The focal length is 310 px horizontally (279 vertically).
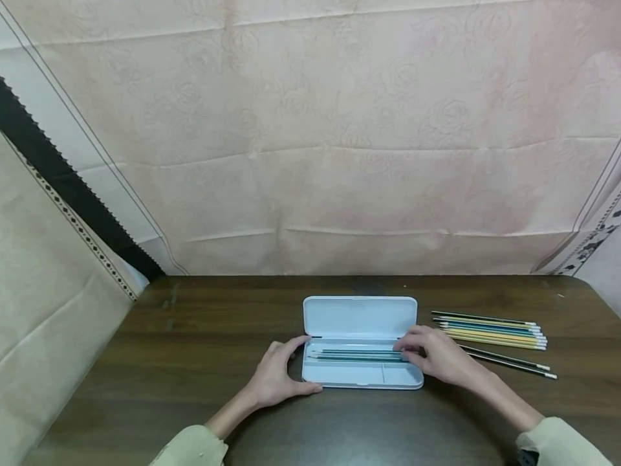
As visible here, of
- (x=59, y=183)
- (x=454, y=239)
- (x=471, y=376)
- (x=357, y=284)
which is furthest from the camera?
(x=357, y=284)

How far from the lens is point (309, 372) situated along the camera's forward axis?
0.52 m

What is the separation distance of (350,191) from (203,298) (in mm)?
433

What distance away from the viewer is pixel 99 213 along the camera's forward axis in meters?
0.57

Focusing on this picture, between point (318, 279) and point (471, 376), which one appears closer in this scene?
point (471, 376)

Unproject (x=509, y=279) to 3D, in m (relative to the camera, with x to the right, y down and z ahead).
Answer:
(0.453, 0.118, 0.693)

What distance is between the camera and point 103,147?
0.49 m

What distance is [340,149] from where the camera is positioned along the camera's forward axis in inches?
19.44

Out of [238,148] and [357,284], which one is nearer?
[238,148]

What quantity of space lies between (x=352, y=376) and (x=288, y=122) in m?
0.47

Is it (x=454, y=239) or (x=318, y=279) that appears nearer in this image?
(x=454, y=239)

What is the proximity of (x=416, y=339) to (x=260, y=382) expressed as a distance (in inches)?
9.99

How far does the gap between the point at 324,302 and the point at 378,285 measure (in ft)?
0.62

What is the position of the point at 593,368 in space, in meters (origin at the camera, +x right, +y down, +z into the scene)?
(0.468, 0.247, 0.502)

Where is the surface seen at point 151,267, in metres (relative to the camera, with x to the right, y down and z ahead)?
(-0.383, 0.093, 0.743)

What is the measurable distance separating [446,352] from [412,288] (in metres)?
0.23

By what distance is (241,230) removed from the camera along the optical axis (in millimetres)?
622

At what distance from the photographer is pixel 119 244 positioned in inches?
25.15

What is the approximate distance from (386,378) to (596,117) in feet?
1.78

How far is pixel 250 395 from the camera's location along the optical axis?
1.459 feet

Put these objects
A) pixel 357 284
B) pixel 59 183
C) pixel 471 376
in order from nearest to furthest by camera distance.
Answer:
pixel 471 376 → pixel 59 183 → pixel 357 284

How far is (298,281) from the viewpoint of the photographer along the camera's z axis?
727 mm

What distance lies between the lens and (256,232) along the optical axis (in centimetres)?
62.9
